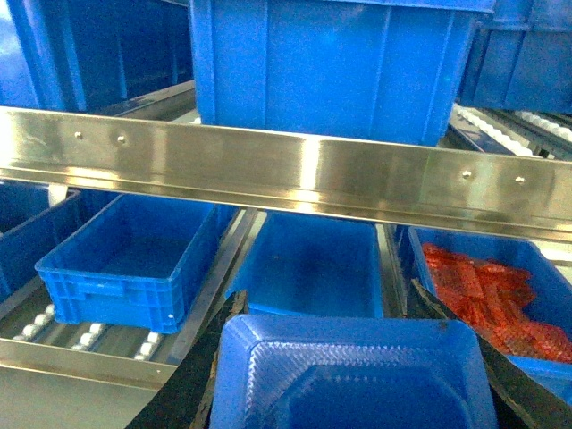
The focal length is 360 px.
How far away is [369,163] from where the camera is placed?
1.310 feet

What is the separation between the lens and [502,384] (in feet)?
0.201

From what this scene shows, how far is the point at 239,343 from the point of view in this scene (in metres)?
0.070

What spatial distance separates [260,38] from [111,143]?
21.6 centimetres

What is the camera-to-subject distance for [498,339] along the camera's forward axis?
2.590 feet

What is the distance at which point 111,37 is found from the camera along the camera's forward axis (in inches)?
20.45

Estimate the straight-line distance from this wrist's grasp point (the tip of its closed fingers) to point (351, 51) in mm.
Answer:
365

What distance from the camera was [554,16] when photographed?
0.718 m

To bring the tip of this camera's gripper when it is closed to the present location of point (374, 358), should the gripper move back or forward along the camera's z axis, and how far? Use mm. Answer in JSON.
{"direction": "back", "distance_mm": 40}

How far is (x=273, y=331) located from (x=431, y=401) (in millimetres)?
33

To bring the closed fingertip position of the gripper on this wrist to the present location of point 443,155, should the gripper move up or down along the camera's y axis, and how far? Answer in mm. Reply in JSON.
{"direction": "up", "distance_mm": 96}

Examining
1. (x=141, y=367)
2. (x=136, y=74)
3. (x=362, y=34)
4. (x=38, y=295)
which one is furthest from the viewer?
(x=38, y=295)

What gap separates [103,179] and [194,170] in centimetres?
12.8

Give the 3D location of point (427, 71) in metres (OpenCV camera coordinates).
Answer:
(0.147, -0.168, 0.396)

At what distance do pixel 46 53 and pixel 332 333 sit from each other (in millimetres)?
518

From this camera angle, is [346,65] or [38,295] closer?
[346,65]

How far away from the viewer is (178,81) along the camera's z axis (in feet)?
2.447

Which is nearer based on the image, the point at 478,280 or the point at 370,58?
the point at 370,58

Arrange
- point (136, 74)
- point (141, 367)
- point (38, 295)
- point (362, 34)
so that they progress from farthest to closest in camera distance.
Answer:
point (38, 295)
point (141, 367)
point (136, 74)
point (362, 34)

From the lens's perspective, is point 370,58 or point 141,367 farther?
point 141,367

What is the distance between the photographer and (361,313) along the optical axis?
3.085ft

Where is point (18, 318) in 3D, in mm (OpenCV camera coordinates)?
(-645, 223, 844)

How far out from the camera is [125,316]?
832 mm

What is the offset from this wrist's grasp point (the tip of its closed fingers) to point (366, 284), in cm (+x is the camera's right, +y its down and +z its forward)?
(19.0, 14.4, 88.1)

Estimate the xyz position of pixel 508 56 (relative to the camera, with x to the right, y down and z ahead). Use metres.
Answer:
(0.460, -0.358, 0.766)

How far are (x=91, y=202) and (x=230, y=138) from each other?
0.938 m
